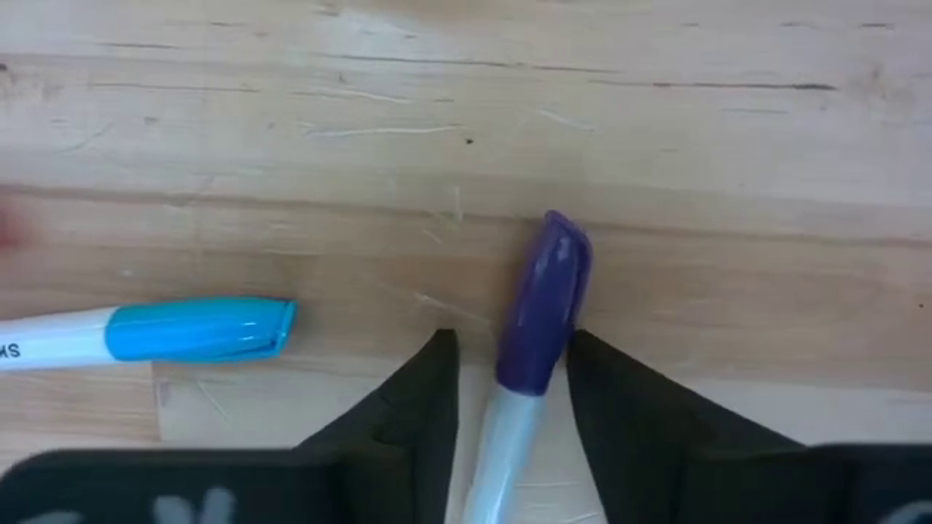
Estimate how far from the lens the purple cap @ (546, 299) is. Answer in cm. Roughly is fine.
10

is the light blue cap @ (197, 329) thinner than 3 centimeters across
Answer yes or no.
Yes.

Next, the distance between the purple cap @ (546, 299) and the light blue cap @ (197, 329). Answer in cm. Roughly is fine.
7

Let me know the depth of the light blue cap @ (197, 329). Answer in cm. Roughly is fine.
10

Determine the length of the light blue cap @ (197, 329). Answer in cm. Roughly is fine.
4

